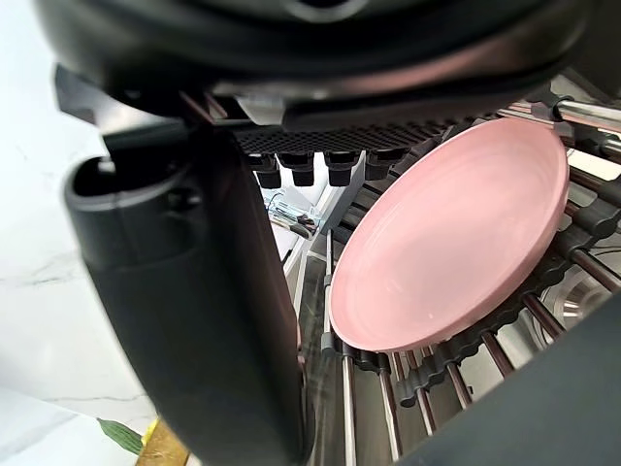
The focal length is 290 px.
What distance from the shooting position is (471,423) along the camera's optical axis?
104 millimetres

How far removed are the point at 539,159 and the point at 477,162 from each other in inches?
2.38

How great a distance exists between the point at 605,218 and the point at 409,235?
0.476ft

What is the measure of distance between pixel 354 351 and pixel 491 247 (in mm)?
123

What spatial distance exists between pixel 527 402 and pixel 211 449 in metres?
0.10

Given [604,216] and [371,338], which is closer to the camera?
[604,216]

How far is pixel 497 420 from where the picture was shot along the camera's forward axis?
97 millimetres

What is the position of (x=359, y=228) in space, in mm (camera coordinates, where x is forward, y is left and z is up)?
(315, -47, 9)

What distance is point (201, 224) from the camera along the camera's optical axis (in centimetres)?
4.8

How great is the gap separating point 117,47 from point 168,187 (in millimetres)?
21

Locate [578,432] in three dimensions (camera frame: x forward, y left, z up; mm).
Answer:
(75, -70, -52)

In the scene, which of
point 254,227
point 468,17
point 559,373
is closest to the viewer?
point 468,17

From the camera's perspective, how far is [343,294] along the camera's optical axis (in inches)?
11.17

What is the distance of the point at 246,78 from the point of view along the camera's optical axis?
0.04 meters

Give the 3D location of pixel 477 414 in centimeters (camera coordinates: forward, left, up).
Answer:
(10.5, -5.9, -6.4)

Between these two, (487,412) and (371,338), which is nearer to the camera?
(487,412)

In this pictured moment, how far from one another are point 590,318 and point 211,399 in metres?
0.12

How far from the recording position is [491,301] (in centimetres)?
13.4

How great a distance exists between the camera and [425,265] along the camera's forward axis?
0.767ft

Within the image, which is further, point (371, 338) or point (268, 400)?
point (371, 338)

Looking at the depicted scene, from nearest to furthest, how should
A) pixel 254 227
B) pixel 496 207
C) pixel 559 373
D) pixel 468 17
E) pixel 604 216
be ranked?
pixel 468 17, pixel 254 227, pixel 559 373, pixel 604 216, pixel 496 207

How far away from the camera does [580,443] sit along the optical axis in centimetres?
7.3

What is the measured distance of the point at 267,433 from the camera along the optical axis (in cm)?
6.5
